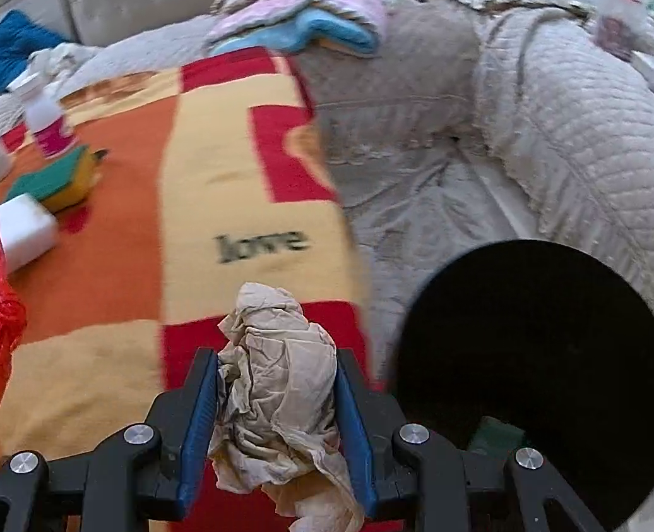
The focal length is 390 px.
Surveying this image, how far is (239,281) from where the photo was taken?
0.733 feet

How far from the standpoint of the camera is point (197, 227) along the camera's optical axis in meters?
0.255

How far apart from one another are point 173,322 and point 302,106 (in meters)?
0.277

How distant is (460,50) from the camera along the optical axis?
928mm

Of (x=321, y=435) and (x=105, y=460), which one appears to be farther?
(x=321, y=435)

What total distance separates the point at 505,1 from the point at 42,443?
1375 mm

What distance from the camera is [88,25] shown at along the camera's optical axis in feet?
3.968

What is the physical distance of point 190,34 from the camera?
102.1 cm

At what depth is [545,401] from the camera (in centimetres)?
30.7

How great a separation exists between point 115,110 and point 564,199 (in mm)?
840

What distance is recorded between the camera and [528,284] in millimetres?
262

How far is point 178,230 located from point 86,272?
2.99 inches

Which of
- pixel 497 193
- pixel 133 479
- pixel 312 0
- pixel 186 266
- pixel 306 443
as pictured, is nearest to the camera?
pixel 133 479

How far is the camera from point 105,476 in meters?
0.058

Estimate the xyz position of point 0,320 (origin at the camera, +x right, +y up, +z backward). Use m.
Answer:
(-0.131, -0.023, -0.116)

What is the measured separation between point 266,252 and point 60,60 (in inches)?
53.78

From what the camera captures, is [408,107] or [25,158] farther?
[408,107]

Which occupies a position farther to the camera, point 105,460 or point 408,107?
point 408,107

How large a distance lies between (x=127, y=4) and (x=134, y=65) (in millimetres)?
592

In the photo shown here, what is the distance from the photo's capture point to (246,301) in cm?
11.1

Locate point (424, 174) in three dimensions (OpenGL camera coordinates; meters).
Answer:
(0.283, 0.258, -1.069)

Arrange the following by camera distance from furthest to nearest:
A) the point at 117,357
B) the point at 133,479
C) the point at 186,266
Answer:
the point at 186,266 > the point at 117,357 > the point at 133,479

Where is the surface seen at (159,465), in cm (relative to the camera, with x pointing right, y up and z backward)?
(-3.4, -4.3, -6.9)
